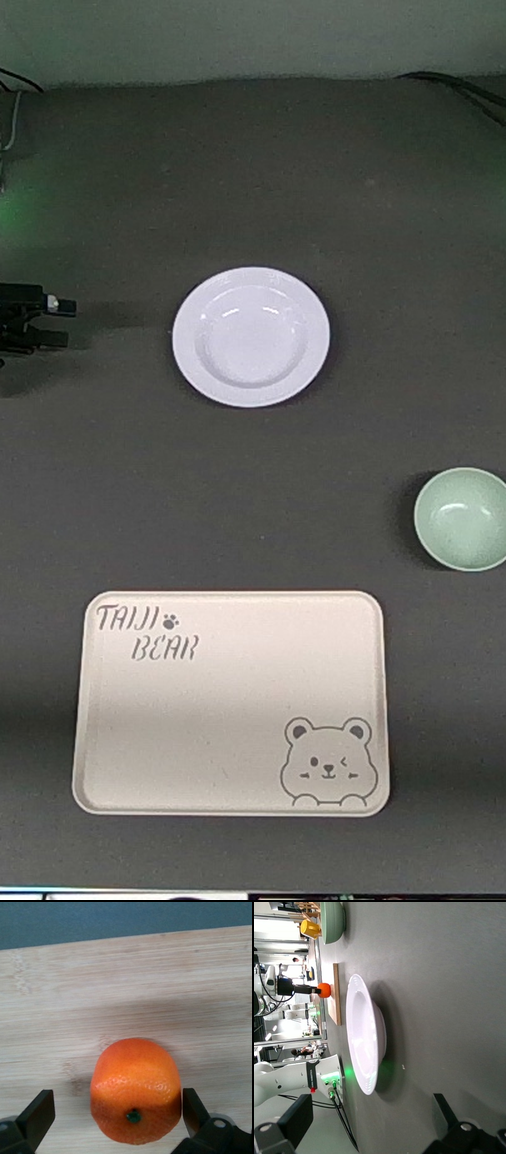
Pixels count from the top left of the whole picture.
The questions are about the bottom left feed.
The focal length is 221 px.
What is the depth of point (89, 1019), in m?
0.177
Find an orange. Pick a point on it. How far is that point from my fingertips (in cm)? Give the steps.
Where the fingertips would meet: at (119, 1103), depth ≈ 16.4 cm
Orange: at (135, 1090), depth ≈ 13.2 cm
Forward = object depth - fingertip depth = 13.2 - 16.4 = -3.2 cm
Right of the fingertips ≈ 1.2 cm
Down from the fingertips ≈ -2.0 cm
Straight-line distance = √(forward² + right² + down²) = √((-3.2)² + 1.2² + (-2.0)²) = 4.0 cm
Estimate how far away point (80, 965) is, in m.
0.166
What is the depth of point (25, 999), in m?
0.174
